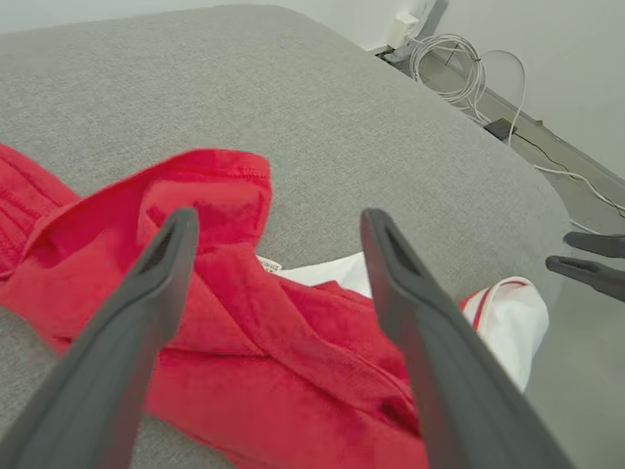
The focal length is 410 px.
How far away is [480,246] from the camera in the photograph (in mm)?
334

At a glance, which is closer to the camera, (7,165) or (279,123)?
(7,165)

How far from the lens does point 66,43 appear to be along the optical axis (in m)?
0.310

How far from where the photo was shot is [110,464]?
0.061 meters

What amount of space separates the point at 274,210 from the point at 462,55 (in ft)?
3.552

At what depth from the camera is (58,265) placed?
153 mm

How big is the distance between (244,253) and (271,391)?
0.055 metres

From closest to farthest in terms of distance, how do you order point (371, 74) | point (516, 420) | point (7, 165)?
point (516, 420), point (7, 165), point (371, 74)

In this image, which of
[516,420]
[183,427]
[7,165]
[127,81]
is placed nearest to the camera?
[516,420]

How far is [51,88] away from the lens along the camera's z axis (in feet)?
0.871

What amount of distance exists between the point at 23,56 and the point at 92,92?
0.236 feet

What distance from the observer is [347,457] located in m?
0.157

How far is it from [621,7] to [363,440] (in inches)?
43.10

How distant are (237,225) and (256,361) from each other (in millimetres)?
80

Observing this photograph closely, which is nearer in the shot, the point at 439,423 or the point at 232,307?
the point at 439,423

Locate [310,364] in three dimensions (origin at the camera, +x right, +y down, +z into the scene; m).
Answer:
(-0.001, 0.049, 0.159)

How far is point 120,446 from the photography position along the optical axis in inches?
2.54

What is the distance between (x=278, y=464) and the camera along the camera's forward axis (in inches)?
6.17

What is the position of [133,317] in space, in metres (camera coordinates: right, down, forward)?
(-0.032, 0.015, 0.070)

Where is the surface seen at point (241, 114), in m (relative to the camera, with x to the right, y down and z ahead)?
(-0.055, -0.096, 0.314)

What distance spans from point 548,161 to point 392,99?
871 millimetres

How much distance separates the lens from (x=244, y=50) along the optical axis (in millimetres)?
388
